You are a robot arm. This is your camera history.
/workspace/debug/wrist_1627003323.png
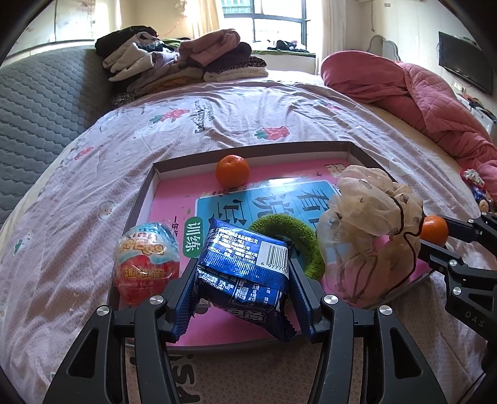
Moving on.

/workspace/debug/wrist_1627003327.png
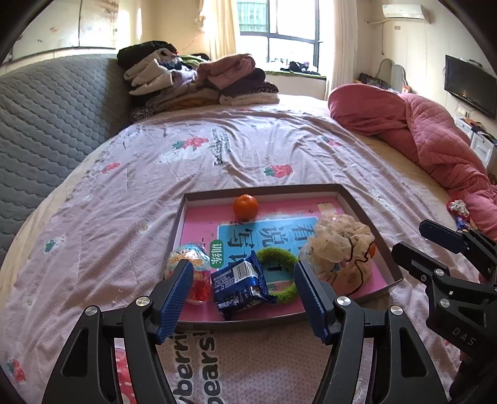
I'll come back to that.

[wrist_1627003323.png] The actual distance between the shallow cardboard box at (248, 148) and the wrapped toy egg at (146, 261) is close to 19.7 cm.
